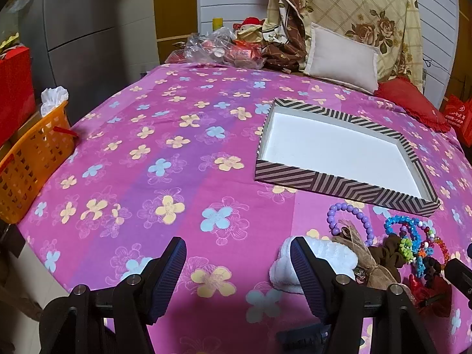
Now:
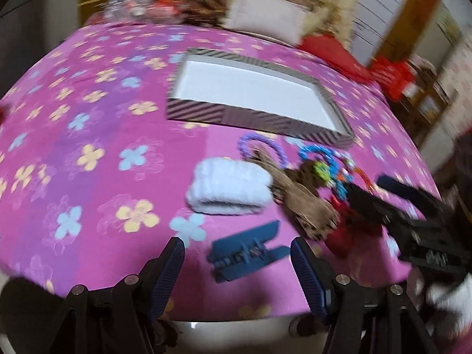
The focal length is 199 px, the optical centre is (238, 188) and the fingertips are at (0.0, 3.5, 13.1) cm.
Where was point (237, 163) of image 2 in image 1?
[325, 245]
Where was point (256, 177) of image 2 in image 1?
[343, 261]
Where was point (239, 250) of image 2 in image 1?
[312, 337]
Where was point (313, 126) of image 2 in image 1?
[401, 195]
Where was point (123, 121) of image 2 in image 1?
[207, 175]
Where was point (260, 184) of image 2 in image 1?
[346, 269]
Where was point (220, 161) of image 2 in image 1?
[308, 241]
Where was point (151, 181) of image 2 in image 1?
[232, 248]
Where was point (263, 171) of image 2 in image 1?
[350, 253]
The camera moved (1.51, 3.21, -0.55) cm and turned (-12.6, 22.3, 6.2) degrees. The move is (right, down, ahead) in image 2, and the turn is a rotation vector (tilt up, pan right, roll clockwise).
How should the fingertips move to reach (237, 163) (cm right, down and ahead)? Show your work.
In image 1: (325, 245)
Lens distortion: too large to triangulate
Estimated depth ≈ 19.9 cm
Right of the camera = (x - centre x) · depth / focal length = (237 - 238) · 19.9 / 199 = -0.1 cm
Down from the camera = (y - centre y) · depth / focal length = (163 - 188) · 19.9 / 199 = -2.5 cm
Offset = (right, down, depth) - fingertips = (-0.1, -2.5, 19.9) - (0.0, 3.5, 13.1) = (-0.1, -6.0, 6.8) cm
Between the fingers? no
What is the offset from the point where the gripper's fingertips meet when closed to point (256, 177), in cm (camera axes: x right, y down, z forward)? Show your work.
In image 1: (343, 261)
Lens distortion: too large to triangulate
Estimated depth ≈ 20.0 cm
Right of the camera = (x - centre x) · depth / focal length = (256 - 238) · 20.0 / 199 = 1.8 cm
Down from the camera = (y - centre y) · depth / focal length = (177 - 188) · 20.0 / 199 = -1.1 cm
Offset = (right, down, depth) - fingertips = (1.8, -1.1, 20.0) - (0.0, 3.5, 13.1) = (1.8, -4.6, 6.9) cm
Between the fingers? no
